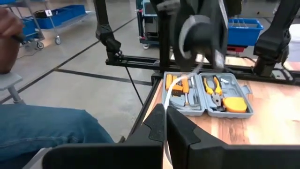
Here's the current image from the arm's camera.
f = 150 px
The distance separating pixel [173, 68] and the open grey tool case seen at [211, 94] is roughly 0.20m.
Between pixel [173, 68] and the open grey tool case seen at [211, 94], the one lying at greater depth is pixel [173, 68].
The depth of pixel [107, 128] is 1.33m.
